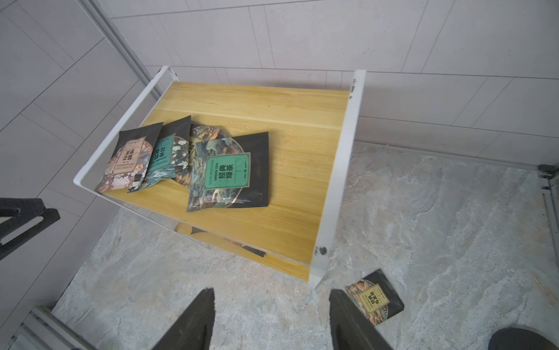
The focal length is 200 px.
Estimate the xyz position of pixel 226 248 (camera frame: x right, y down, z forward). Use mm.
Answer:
(-85, 109, 369)

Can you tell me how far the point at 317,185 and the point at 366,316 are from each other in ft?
1.193

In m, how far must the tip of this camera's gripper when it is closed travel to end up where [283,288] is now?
0.409

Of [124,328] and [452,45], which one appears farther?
[124,328]

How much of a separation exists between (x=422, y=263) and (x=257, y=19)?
2.031ft

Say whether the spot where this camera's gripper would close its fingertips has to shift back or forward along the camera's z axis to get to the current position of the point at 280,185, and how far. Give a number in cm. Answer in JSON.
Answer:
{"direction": "forward", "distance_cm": 10.5}

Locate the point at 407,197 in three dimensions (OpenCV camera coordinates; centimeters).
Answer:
(34.7, 2.8, 49.5)

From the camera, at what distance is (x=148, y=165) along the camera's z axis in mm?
241

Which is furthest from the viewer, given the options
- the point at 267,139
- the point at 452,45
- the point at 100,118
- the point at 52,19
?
the point at 100,118

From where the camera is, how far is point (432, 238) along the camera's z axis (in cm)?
44.4

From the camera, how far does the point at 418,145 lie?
0.553m

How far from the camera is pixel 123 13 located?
1.776 feet

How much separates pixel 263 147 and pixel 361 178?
42.3 cm

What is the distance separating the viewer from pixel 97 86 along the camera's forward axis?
0.605 metres

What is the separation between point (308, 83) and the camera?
0.522m

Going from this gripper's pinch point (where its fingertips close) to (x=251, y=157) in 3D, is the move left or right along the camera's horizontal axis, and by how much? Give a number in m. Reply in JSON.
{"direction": "left", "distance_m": 0.022}

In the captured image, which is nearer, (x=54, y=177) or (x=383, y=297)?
(x=383, y=297)

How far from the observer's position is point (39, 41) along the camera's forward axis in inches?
19.10

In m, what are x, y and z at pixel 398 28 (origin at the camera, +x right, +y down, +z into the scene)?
(0.237, -0.272, 0.364)

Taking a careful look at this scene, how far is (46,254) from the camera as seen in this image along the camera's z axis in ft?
1.887

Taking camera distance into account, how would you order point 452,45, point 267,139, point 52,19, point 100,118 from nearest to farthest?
point 267,139 → point 452,45 → point 52,19 → point 100,118

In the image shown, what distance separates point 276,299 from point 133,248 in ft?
1.521

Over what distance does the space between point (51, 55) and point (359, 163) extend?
2.841 ft

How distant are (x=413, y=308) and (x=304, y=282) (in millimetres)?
222

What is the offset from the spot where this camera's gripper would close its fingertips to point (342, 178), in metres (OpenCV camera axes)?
(0.058, -0.056, 0.066)

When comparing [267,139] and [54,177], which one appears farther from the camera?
[54,177]

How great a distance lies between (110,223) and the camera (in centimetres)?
66.0
